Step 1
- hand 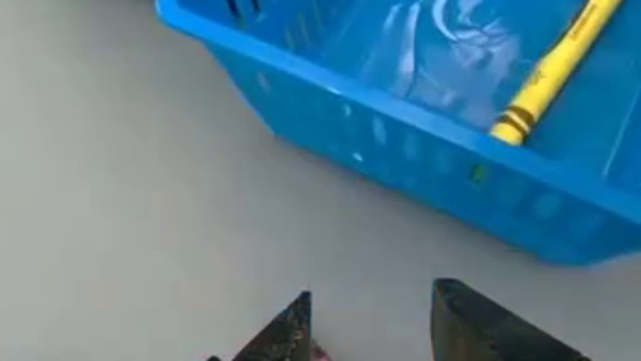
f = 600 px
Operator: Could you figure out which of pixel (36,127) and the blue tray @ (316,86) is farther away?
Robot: pixel (36,127)
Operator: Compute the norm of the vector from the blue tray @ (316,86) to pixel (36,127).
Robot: 11 cm or so.
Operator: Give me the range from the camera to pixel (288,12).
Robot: Pixel (288,12) sits about 16 cm away.
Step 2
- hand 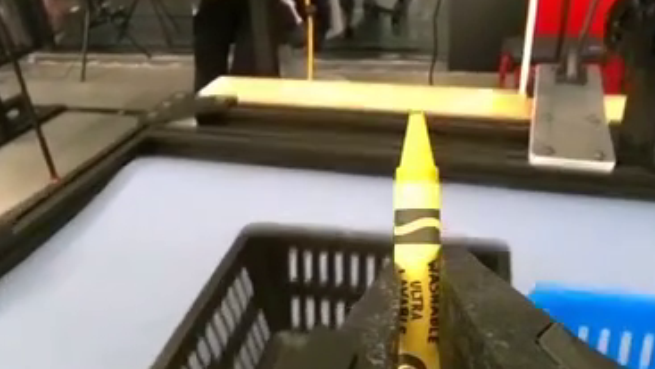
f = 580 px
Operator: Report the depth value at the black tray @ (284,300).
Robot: The depth is 26 cm.
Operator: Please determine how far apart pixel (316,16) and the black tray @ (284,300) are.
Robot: They're about 206 cm apart.
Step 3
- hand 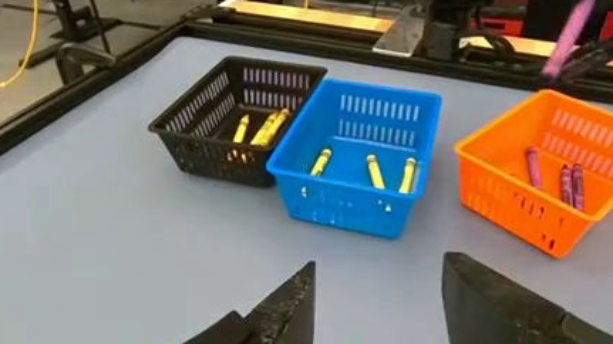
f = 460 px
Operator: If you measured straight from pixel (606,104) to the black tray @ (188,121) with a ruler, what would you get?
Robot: Around 46 cm, point to point.
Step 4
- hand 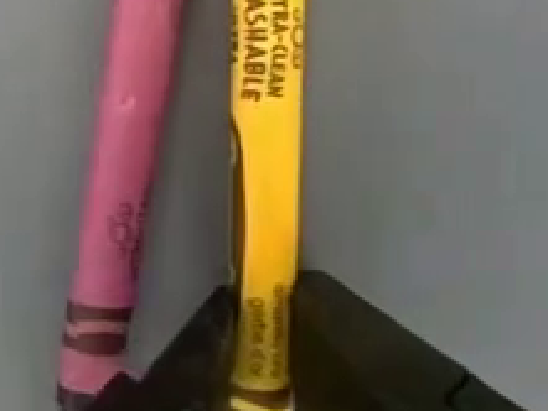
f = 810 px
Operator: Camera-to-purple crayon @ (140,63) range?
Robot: 9 cm or so.
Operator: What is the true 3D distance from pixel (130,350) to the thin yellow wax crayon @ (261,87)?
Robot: Approximately 4 cm.
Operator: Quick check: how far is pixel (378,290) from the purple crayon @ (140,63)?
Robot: Roughly 4 cm.
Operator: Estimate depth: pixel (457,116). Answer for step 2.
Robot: Maybe 43 cm.
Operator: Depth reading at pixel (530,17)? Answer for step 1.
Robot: Roughly 18 cm from the viewpoint.
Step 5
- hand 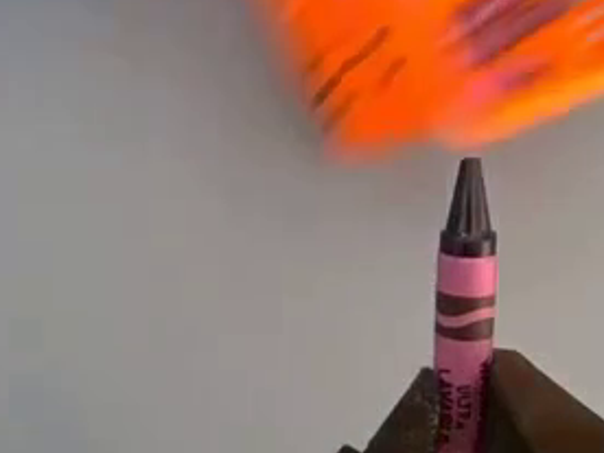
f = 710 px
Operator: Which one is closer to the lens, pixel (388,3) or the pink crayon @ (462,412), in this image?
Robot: The pink crayon @ (462,412) is the nearer one.
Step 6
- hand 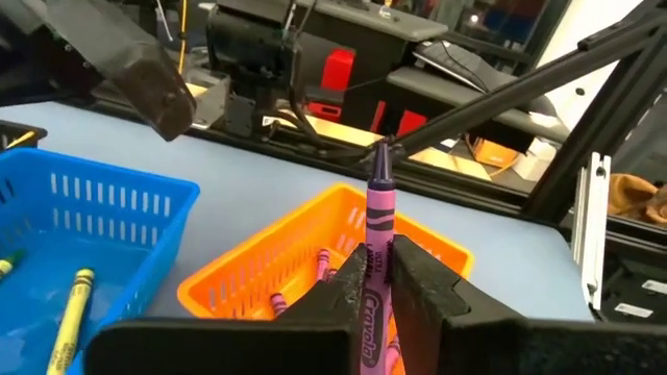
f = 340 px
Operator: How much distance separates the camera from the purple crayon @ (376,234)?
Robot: About 10 cm.
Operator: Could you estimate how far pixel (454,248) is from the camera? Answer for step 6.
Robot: That's 23 cm.
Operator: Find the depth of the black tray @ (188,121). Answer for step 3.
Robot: Its depth is about 43 cm.
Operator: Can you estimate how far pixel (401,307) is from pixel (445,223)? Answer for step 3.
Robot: It's about 9 cm.
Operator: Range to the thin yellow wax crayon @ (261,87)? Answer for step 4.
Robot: 9 cm, roughly.
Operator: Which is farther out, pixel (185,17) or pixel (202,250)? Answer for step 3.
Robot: Pixel (185,17) is further.
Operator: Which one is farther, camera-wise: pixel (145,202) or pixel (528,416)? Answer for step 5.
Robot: Farther: pixel (145,202)
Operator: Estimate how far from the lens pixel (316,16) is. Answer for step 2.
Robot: Close to 220 cm.
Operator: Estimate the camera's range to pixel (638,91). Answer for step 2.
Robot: Approximately 34 cm.
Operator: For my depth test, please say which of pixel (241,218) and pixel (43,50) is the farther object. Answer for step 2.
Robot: The more distant is pixel (43,50).
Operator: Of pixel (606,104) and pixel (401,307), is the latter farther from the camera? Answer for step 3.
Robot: No
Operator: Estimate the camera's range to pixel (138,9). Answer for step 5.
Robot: It's roughly 17 cm from the lens.
